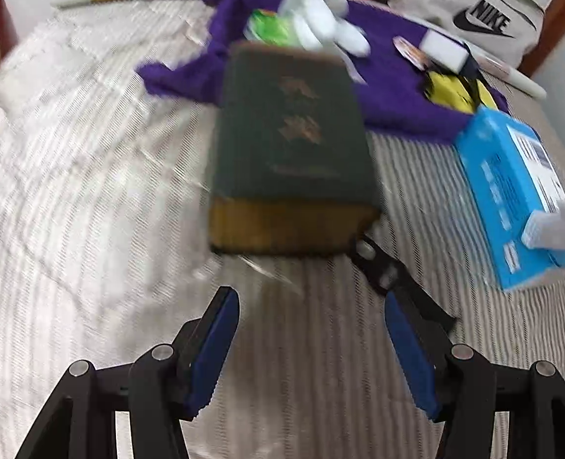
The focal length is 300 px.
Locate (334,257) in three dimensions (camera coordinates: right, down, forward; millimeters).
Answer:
(31, 17, 182)

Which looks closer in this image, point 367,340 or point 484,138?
point 367,340

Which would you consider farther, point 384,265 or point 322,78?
point 384,265

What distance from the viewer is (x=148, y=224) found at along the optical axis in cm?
16.8

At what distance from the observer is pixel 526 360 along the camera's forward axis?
0.174 meters

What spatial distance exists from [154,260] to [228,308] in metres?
0.073

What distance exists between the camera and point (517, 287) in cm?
18.7

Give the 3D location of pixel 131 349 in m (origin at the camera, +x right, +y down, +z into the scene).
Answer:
(-0.080, 0.063, 0.136)

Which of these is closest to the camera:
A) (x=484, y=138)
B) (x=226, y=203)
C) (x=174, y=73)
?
(x=226, y=203)

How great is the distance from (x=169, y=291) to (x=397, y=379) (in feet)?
0.461

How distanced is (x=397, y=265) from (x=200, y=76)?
0.187 meters

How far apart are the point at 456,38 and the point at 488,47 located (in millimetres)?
90

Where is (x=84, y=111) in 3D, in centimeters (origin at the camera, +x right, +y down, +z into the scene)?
(-16.4, -9.2, 19.4)

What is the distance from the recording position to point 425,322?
0.284ft

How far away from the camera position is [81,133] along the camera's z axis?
0.185 metres

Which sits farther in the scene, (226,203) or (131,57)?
(131,57)

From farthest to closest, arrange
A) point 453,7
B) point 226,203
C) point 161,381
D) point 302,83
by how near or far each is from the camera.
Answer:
point 453,7 > point 302,83 > point 226,203 > point 161,381

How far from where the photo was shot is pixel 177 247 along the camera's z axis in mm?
165

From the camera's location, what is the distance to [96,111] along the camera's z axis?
0.196m

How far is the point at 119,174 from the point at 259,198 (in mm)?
119

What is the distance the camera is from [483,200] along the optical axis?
21.8cm

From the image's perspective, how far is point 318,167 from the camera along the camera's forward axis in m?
0.128

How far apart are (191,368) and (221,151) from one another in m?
0.088
